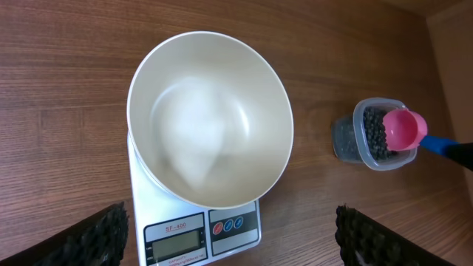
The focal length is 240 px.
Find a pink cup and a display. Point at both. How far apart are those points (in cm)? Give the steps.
Pink cup: at (404, 123), depth ~ 39.5 cm
Display: at (178, 244), depth ~ 26.4 cm
Difference in the image plane ~ 37.2 cm
Depth difference = 39.5 - 26.4 = 13.1 cm
Distance = sqrt(difference in the image plane**2 + depth difference**2) = sqrt(37.2**2 + 13.1**2) = 39.4 cm
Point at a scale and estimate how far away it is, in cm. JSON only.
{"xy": [189, 235], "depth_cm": 27.1}
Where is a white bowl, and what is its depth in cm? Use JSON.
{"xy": [209, 114], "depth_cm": 28.6}
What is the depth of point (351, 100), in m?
0.490
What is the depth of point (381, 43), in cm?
58.8
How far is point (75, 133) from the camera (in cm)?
25.3
